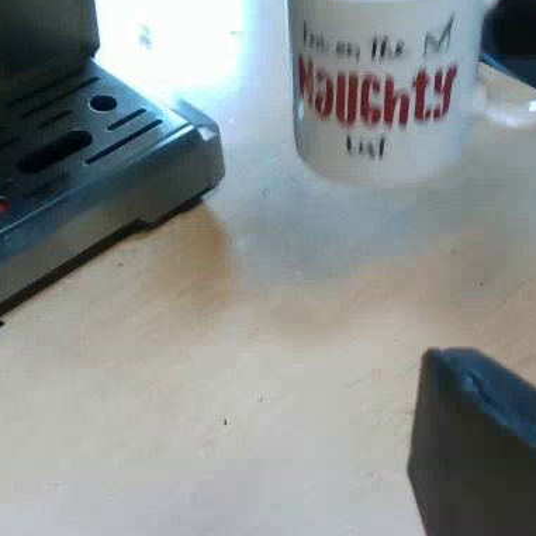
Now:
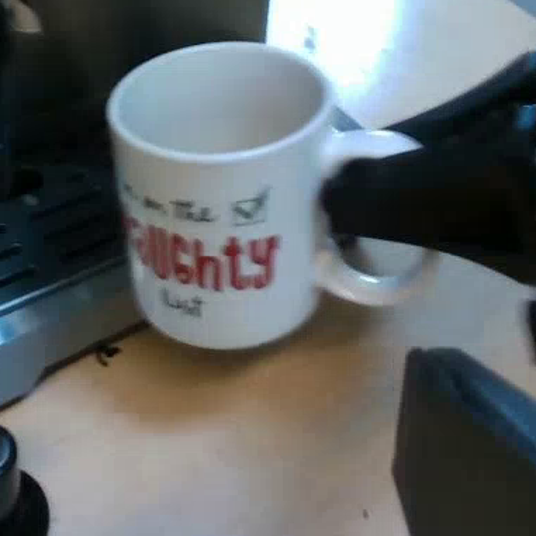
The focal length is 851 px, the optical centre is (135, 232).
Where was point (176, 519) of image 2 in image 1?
[66, 449]
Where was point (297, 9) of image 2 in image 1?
[132, 8]
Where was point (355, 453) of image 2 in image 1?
[213, 370]
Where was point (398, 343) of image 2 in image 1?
[243, 277]
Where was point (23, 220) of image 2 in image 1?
out of view
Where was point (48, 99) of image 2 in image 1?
out of view
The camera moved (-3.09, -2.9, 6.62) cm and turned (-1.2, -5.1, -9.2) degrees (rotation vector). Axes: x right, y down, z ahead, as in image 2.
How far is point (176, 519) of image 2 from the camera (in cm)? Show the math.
Same point in image 1: (66, 449)
Lens distortion: small
Corrected for the turn = (66, 449) rotated by (1.2, 5.1, 9.2) degrees = (110, 422)
Shift in y = 422 − 519 = -97 px
Pixels from centre = 422 − 232 = 190 px
Depth = (focal length × move down − pixels from centre × move ahead) ÷ shift = (851 × (-2.9) − 190 × 6.62) ÷ (-97) = (-2467.9 − 1257.8) ÷ (-97) = -3725.7 ÷ (-97) = 38.4 cm
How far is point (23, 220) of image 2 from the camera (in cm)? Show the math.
Same point in image 1: out of view, so can't triangulate
Estimated depth ≈ 42.3 cm
